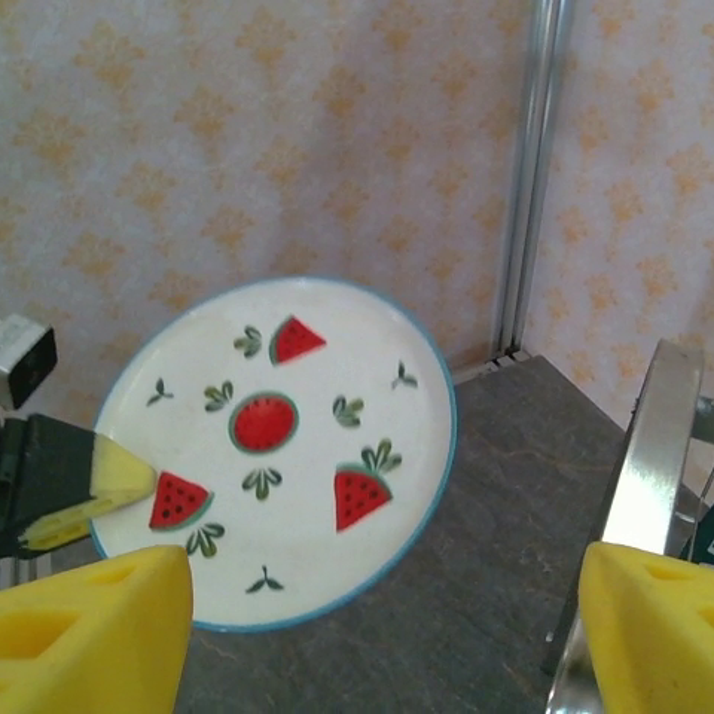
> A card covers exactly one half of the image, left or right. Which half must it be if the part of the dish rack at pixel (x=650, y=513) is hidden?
Right
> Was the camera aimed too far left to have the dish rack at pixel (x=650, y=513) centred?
Yes
